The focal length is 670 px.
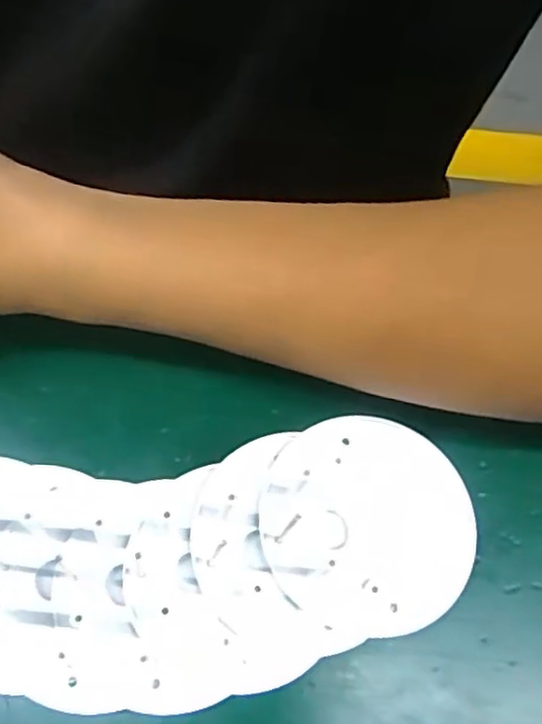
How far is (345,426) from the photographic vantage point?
7.87 inches

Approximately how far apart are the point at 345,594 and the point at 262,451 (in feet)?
0.154

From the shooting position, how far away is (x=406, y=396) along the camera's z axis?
0.578 feet

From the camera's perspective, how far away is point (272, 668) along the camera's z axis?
0.570ft

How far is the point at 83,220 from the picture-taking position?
18.6cm

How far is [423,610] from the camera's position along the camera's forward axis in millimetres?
179

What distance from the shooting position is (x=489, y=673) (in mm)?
174

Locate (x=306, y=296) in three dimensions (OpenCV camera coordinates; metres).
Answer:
(0.010, -0.016, 0.185)

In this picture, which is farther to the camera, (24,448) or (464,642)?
(24,448)

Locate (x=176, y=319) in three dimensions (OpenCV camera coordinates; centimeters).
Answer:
(-2.7, -1.1, 19.1)

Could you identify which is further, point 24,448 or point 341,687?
point 24,448

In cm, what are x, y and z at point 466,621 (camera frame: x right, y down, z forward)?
(5.4, 7.3, 18.1)

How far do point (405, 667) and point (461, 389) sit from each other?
0.077m

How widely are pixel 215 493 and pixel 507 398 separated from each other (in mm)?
82

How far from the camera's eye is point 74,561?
0.182 metres

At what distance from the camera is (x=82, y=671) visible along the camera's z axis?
0.557 ft

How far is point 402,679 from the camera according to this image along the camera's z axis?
0.173 m

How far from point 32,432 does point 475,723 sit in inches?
6.01

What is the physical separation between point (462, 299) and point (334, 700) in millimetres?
110

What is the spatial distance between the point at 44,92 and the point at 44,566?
0.214 metres
